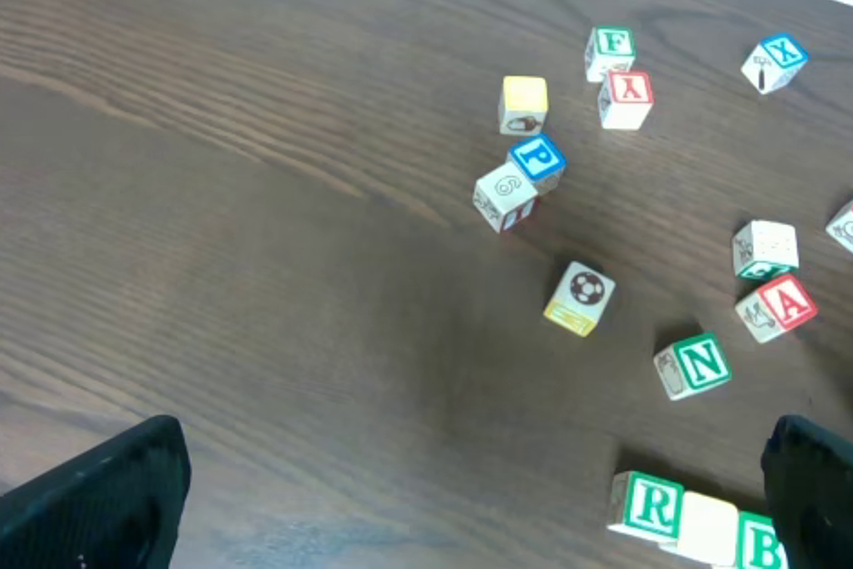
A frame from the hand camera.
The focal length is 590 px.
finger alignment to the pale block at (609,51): 104 millimeters to the right and 7 millimeters up
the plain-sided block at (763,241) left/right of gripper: right
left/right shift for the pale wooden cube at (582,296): 67 millimeters to the right
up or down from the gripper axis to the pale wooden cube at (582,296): down
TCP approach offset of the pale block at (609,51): 391 millimeters
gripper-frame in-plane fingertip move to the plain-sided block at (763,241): 190 millimeters to the right and 95 millimeters down
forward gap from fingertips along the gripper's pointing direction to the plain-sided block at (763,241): 274 millimeters
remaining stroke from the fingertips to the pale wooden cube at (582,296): 233 millimeters
